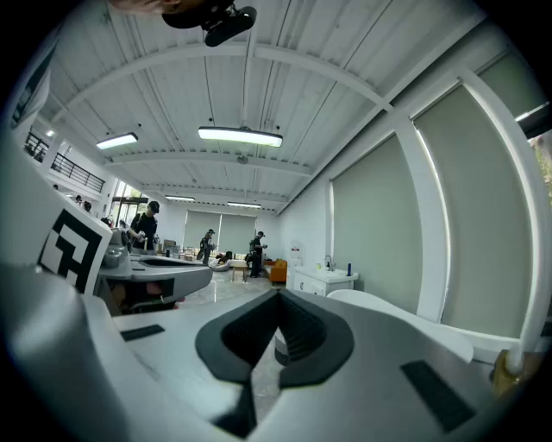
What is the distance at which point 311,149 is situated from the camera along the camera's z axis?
2165 millimetres

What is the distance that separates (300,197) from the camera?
3.75 meters

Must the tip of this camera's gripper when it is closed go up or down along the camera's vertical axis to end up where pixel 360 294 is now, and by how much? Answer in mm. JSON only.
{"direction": "down", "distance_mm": 750}

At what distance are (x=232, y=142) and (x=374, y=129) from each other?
88.17 inches

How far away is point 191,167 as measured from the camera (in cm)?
271.9

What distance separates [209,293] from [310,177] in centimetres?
342.5

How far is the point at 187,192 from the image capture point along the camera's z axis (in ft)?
12.40

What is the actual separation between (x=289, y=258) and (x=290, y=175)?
2.14m

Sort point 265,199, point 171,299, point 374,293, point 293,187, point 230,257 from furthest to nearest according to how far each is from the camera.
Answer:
point 230,257
point 265,199
point 293,187
point 374,293
point 171,299

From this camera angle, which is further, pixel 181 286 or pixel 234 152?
pixel 234 152

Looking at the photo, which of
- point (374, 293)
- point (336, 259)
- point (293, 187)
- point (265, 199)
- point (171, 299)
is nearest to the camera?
point (171, 299)

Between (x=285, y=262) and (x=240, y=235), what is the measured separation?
2.35 m

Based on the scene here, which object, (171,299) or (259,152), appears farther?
(259,152)

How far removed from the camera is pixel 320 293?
4.761 ft

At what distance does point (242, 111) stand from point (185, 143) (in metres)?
1.37

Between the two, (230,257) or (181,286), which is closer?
(181,286)

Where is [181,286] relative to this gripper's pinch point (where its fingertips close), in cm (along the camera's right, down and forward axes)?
(-9.6, 1.2, 0.5)

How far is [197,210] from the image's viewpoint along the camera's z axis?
5.00 metres

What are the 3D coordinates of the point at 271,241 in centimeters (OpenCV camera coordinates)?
(-30.9, 72.2, 562.4)

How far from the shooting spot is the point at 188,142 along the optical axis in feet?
6.24

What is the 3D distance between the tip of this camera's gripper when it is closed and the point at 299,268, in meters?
2.24

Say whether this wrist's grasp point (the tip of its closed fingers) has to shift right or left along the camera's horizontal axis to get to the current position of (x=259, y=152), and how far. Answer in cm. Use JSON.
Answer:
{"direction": "left", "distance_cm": 36.4}

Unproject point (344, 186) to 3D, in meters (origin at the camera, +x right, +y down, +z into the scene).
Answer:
(1.189, -0.682, 2.130)

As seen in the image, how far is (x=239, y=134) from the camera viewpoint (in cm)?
148.7

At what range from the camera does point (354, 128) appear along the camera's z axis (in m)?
1.36

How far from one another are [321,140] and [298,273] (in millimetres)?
2312

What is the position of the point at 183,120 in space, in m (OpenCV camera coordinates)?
(-1.466, -1.612, 1.403)
